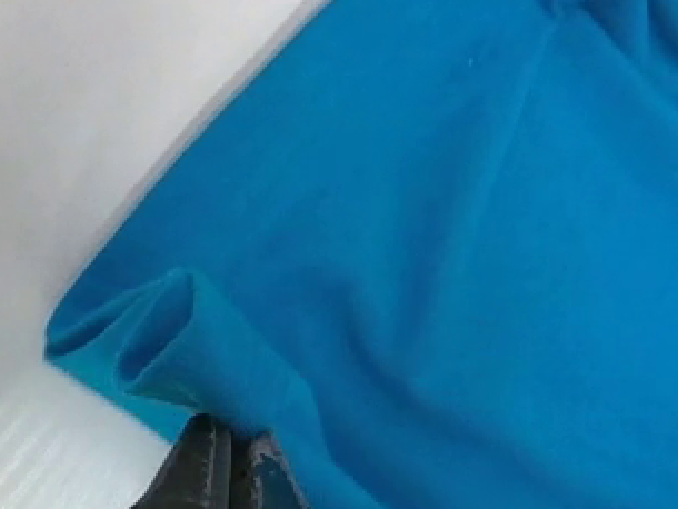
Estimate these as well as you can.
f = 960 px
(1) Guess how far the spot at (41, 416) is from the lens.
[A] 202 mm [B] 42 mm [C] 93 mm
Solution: [A]
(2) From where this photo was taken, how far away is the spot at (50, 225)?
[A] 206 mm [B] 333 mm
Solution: [A]
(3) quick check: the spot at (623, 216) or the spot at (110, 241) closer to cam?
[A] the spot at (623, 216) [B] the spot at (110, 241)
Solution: [B]
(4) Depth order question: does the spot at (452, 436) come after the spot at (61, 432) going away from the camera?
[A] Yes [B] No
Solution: [A]
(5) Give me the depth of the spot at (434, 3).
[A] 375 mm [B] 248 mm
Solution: [B]
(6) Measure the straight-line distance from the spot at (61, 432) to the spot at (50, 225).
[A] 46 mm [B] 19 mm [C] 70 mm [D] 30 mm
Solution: [A]
